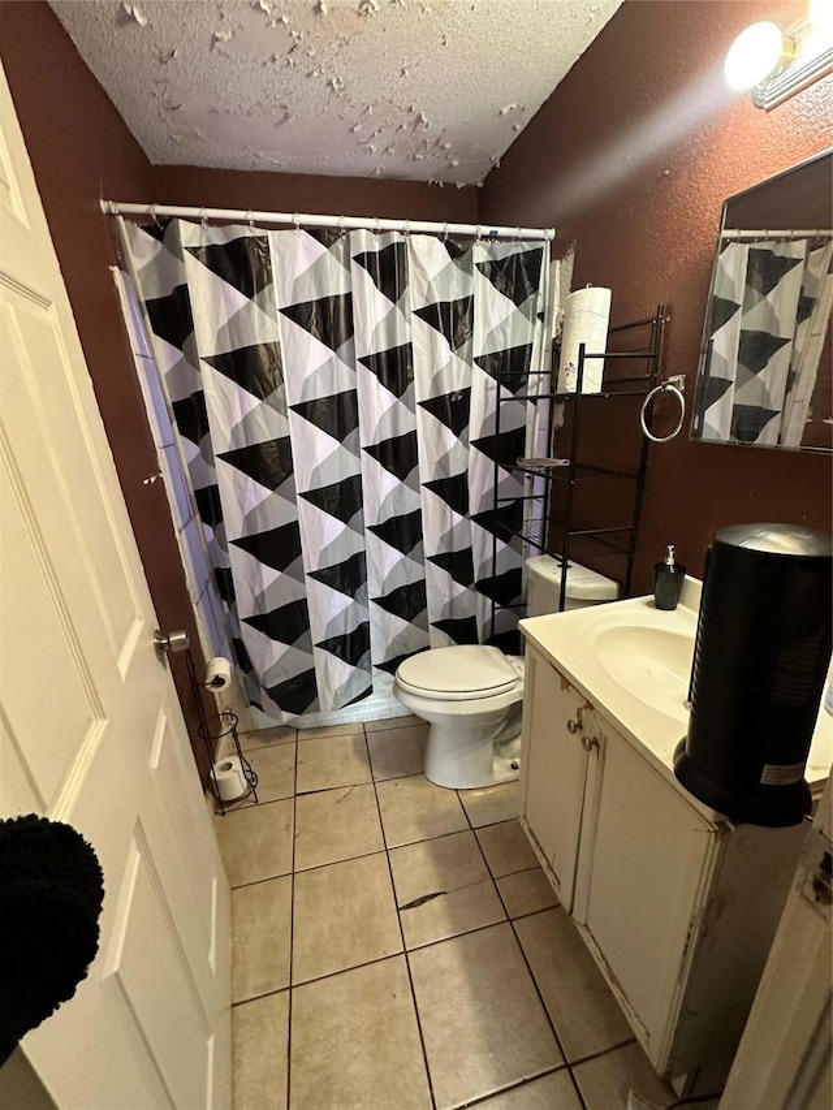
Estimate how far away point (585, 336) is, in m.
1.345
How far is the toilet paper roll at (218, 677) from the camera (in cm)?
142.2
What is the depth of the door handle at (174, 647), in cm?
93.3
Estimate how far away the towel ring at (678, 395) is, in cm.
120.6
